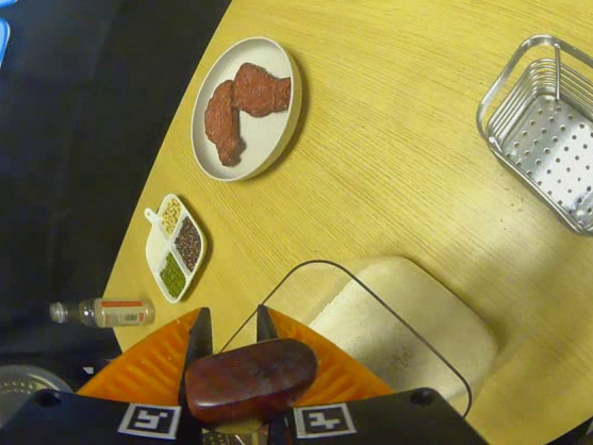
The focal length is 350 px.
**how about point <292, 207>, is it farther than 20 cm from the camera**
yes

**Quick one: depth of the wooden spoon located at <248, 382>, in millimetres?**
73 mm

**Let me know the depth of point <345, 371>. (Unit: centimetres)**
9.3 cm

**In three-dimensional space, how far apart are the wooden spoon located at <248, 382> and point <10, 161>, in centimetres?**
65.6 cm

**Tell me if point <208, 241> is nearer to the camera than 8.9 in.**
no

